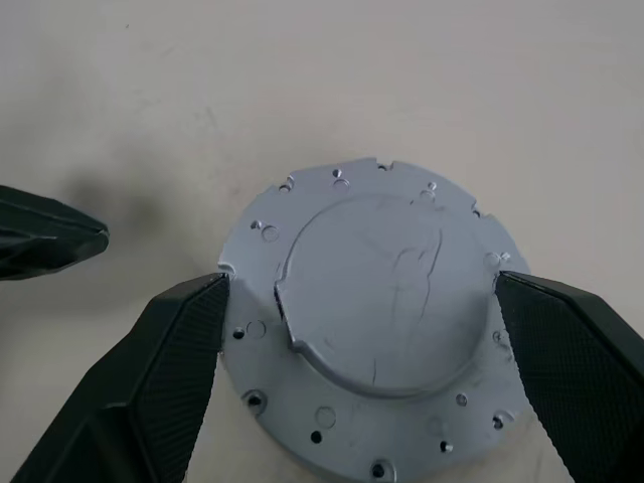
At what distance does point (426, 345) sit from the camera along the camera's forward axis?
0.09m

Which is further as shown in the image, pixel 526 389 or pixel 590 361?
pixel 526 389

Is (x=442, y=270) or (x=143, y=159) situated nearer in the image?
(x=442, y=270)

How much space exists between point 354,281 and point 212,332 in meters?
0.04

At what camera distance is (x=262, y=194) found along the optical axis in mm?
113

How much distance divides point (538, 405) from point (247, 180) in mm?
151

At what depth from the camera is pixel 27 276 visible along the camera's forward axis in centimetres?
13.3

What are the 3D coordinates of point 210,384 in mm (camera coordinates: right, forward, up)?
(-22, 83, -30)

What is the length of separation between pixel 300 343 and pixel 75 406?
0.05 meters

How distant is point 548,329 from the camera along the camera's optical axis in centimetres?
7.7

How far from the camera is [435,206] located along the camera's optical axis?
0.11 m

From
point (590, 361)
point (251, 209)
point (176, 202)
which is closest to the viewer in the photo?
point (590, 361)

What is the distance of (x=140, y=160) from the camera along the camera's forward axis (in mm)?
203

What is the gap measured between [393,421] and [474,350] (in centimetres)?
2.5

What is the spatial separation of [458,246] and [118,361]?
8.3 cm

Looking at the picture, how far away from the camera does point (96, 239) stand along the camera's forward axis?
13.4cm

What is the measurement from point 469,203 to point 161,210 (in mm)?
134

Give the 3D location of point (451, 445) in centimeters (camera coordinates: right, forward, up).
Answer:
(3.0, 9.0, -4.6)

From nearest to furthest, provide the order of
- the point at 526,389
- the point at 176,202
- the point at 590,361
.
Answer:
the point at 590,361 < the point at 526,389 < the point at 176,202

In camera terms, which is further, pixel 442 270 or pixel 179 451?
pixel 442 270

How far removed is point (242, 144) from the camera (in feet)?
0.69

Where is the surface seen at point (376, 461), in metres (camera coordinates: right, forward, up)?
(0.013, 0.086, -0.047)

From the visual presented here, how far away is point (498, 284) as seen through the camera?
9.7cm
